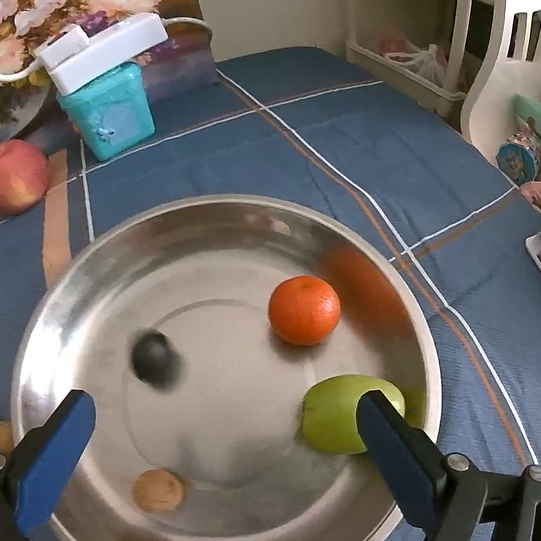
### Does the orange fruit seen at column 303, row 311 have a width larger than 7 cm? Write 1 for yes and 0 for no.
0

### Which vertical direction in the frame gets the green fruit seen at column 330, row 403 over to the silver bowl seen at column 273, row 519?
Down.

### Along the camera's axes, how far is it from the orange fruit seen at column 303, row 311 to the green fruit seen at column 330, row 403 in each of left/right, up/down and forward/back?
0.8 cm to the right, 4.1 cm down, 2.5 cm back.

